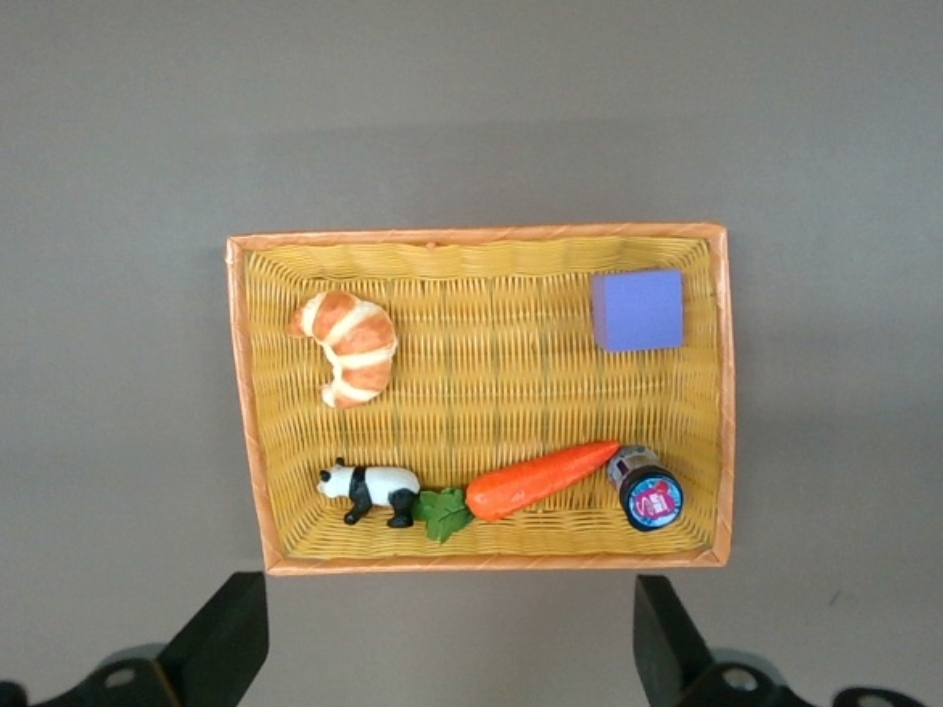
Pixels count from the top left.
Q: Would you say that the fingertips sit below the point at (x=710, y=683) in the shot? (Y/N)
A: N
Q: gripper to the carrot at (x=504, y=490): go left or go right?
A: right
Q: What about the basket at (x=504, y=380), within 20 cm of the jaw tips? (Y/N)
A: N
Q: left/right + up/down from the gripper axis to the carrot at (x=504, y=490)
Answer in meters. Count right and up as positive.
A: (0.023, -0.070)
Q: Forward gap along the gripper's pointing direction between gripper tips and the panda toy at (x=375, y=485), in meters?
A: 0.378
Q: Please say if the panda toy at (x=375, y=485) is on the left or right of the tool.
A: left
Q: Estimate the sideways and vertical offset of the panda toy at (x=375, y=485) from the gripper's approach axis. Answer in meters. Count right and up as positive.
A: (-0.090, -0.067)
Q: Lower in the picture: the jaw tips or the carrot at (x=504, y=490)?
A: the jaw tips
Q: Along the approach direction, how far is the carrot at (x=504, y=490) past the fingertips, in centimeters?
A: 37.3
